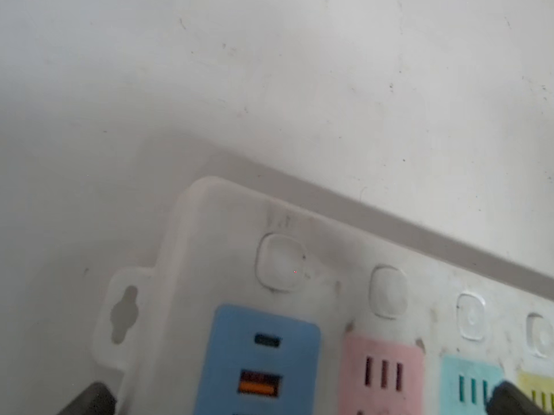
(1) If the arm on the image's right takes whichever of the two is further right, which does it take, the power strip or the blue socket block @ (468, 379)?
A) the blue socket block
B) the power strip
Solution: A)
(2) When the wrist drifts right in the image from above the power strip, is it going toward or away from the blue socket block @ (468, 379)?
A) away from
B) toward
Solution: B)
